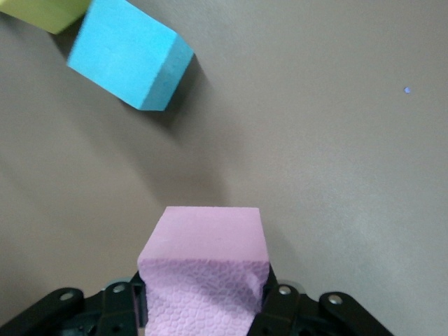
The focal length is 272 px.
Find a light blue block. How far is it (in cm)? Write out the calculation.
Position in the image: (130, 53)
Opposite edges: (106, 89), (152, 17)
Size in the image = sqrt((152 - 106)^2 + (89 - 17)^2) = 85 px
Actual size: about 5.9 cm
Depth = focal length * actual size / size in the image = 272 * 5.9 / 85 = 18.9 cm
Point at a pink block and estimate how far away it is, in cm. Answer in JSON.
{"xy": [203, 269], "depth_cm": 12.2}
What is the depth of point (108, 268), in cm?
29.1
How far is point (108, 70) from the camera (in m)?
0.190
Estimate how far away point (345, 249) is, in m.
0.263
